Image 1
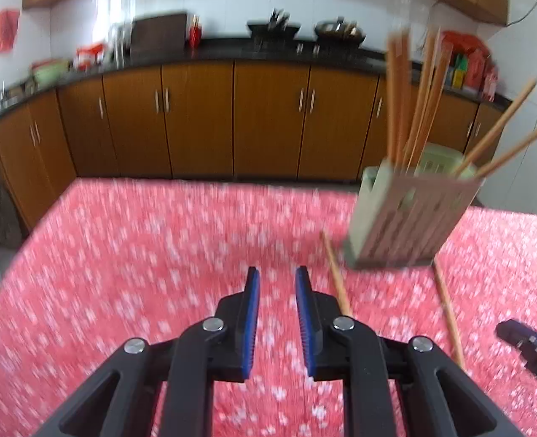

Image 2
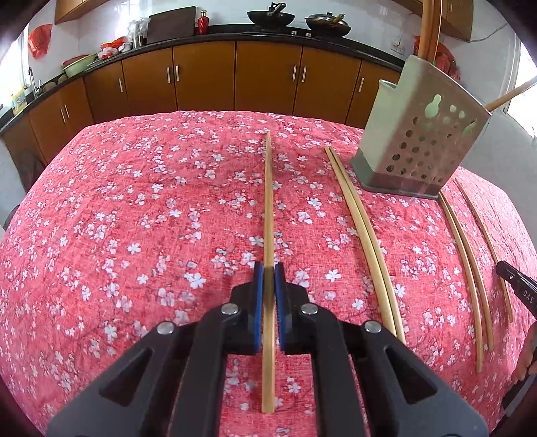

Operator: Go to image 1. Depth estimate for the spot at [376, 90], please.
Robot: 1.170 metres
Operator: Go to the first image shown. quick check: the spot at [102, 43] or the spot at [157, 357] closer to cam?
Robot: the spot at [157, 357]
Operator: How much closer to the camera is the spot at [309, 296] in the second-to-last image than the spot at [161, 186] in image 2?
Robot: 0.076 metres
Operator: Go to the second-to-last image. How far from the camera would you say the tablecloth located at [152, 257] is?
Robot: 0.289 metres
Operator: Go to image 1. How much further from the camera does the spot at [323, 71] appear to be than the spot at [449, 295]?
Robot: 0.859 metres
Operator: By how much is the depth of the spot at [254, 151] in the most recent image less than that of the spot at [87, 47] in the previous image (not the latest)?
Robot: 1.031 metres
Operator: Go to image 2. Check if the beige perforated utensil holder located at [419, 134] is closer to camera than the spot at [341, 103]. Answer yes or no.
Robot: yes
